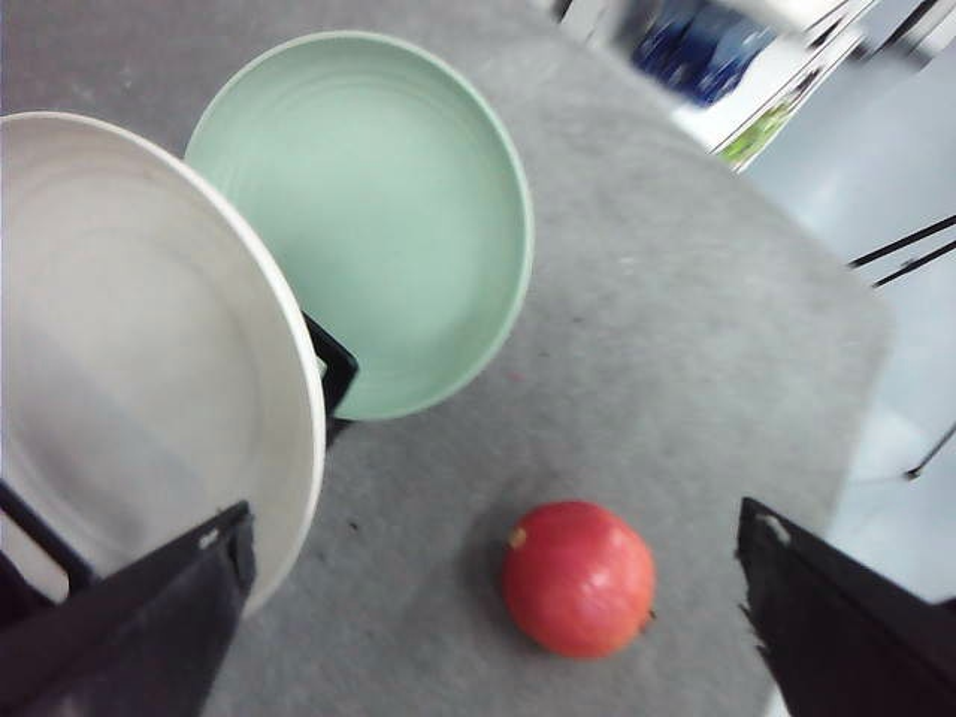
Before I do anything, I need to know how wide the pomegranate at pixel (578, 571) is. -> roughly 3.2 in
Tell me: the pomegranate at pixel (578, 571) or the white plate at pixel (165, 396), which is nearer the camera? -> the white plate
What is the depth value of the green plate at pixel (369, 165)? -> roughly 15.3 in
